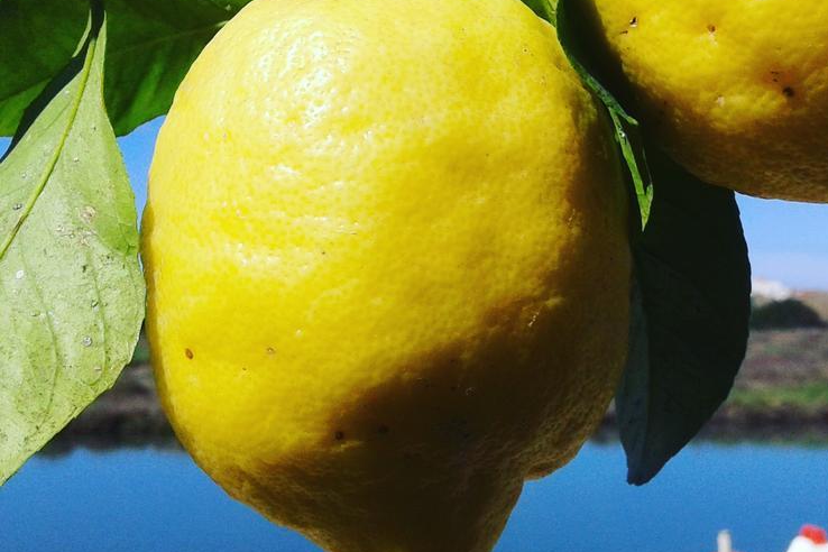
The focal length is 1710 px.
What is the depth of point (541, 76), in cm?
28.2
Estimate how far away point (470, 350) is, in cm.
27.9
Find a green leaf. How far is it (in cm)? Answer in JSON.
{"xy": [682, 318], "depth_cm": 29.2}
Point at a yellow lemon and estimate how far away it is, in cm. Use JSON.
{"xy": [385, 269], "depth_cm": 27.9}
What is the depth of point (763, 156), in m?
0.283
